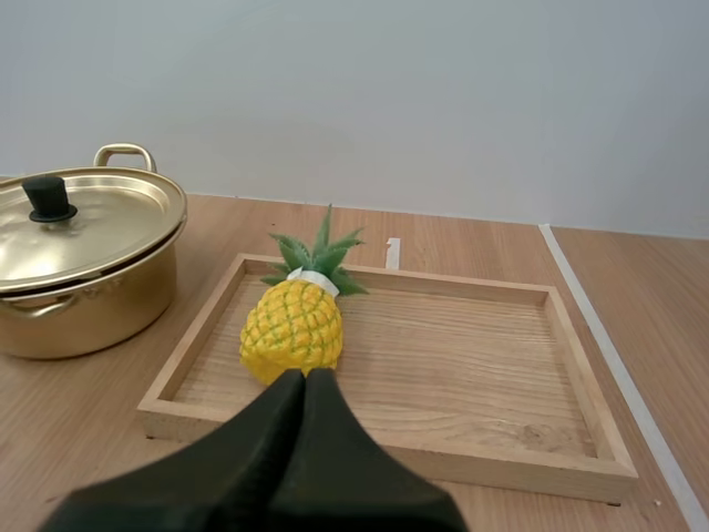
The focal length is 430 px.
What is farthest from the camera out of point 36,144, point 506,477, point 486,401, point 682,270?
point 36,144

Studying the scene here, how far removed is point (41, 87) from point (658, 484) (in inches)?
24.80

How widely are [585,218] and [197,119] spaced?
0.434 meters

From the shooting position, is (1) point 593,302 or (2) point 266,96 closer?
(1) point 593,302

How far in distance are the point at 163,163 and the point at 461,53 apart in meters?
0.341

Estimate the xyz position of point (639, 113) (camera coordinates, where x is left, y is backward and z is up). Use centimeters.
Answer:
(-26.8, -40.4, 14.9)

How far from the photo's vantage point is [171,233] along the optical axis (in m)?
0.289

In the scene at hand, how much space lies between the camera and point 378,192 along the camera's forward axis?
0.481 metres

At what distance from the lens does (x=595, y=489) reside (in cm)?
21.9

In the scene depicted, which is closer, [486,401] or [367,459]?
[367,459]

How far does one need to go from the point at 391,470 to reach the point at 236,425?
0.105 ft

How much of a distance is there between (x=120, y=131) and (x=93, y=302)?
290 millimetres

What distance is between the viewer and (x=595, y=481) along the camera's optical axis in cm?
21.5

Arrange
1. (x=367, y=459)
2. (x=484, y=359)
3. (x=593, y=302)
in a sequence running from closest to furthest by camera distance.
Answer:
1. (x=367, y=459)
2. (x=484, y=359)
3. (x=593, y=302)

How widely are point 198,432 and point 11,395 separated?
5.08 inches

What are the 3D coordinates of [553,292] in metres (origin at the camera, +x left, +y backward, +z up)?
(-0.154, -0.336, -0.017)

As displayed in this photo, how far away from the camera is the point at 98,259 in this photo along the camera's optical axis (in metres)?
0.261

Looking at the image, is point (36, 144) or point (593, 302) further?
point (36, 144)

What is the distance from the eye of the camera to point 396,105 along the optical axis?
424mm

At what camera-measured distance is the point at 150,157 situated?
1.209ft

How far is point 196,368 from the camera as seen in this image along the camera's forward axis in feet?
0.905

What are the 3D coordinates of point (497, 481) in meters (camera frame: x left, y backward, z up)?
(-0.074, -0.224, -0.111)

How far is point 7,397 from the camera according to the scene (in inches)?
10.25
